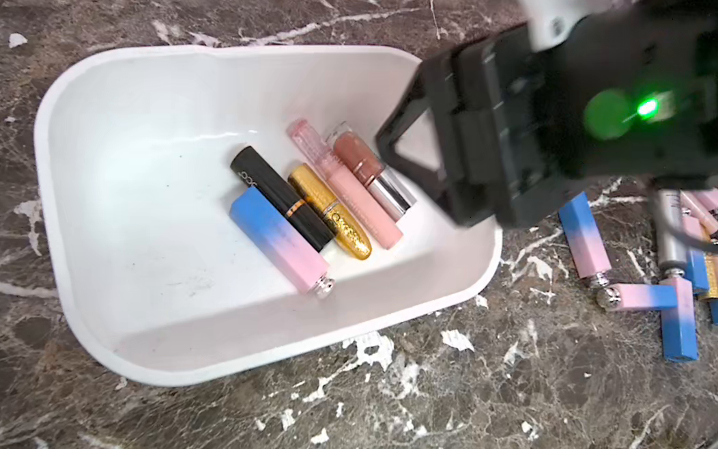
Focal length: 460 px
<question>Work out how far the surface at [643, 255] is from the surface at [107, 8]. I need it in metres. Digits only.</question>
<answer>0.485</answer>
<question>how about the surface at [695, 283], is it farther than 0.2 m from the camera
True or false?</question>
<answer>true</answer>
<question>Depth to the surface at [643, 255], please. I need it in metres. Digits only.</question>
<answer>0.431</answer>
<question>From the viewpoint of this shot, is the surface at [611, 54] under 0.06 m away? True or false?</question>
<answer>false</answer>
